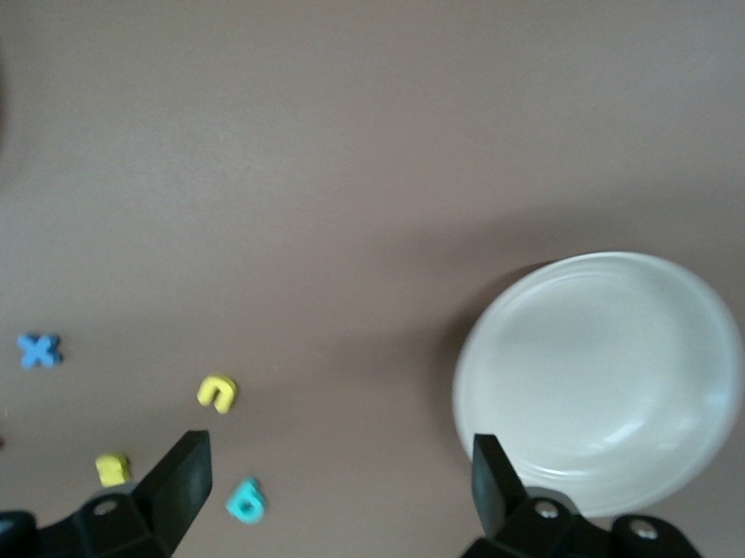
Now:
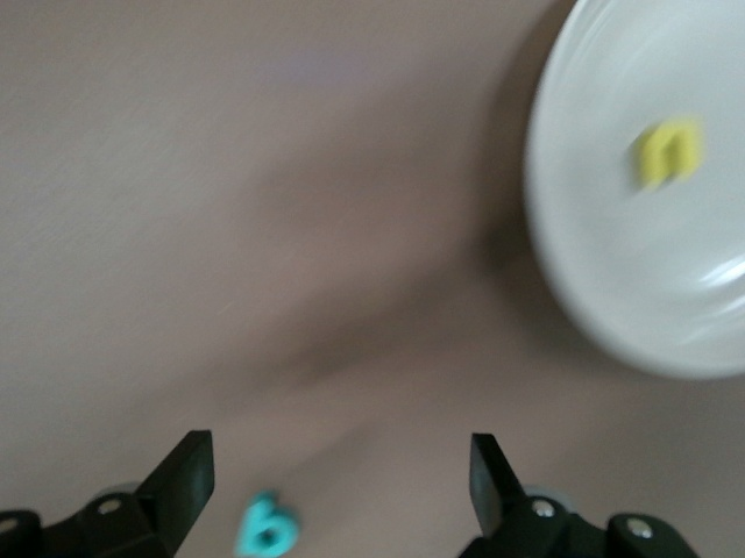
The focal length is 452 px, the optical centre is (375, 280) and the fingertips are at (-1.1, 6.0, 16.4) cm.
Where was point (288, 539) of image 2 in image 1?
[259, 512]
